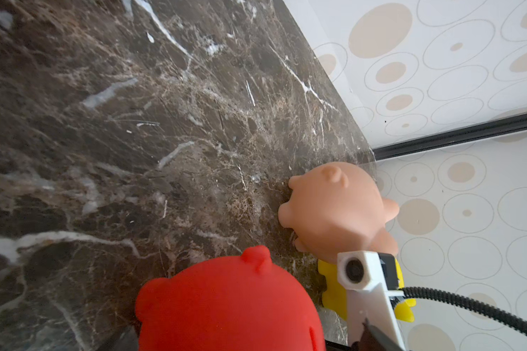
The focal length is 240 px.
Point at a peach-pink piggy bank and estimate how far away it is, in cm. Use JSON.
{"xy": [336, 211], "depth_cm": 24.2}
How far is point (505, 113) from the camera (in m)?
0.613
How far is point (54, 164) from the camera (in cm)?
12.5
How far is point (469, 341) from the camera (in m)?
0.596
